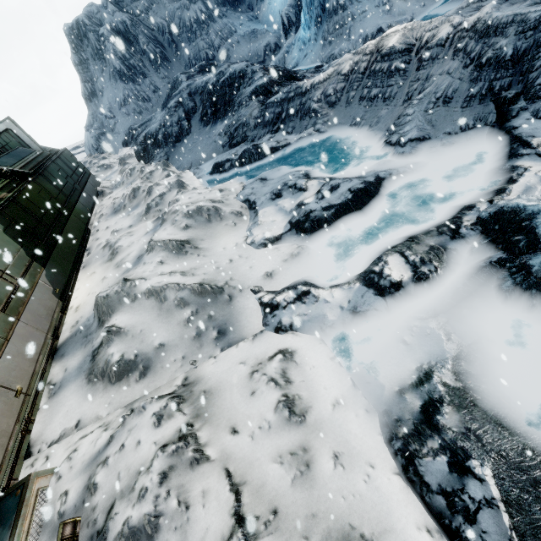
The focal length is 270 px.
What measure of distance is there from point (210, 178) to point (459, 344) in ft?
39.9

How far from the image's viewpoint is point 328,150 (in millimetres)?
9969

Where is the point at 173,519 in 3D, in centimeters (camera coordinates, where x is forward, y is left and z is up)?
(308, 110, -283)

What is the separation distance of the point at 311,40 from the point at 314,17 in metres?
1.16

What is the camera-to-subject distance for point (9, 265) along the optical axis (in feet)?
24.2

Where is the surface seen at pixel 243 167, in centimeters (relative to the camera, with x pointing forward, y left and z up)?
(1198, 122, 455)

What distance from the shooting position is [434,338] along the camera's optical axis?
4137mm

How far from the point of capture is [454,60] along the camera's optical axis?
7738 millimetres

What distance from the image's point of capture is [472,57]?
723cm

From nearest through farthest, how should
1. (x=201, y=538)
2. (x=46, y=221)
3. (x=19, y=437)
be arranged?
(x=201, y=538) → (x=19, y=437) → (x=46, y=221)

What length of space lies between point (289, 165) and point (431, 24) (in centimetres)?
633

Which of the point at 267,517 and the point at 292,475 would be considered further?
the point at 292,475

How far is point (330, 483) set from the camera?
326 centimetres

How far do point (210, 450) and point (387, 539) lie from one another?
88.5 inches

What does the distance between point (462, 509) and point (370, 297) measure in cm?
294

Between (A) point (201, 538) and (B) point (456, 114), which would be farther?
(B) point (456, 114)

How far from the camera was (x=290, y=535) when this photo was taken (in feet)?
9.46

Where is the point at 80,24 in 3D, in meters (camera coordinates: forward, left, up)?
(27.72, 19.45, 25.16)

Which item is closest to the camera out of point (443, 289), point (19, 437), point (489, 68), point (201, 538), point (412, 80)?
point (201, 538)

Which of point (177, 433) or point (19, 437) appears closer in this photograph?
point (177, 433)

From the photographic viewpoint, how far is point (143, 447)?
378 centimetres

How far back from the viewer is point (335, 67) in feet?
37.8

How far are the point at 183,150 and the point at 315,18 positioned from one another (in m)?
12.6
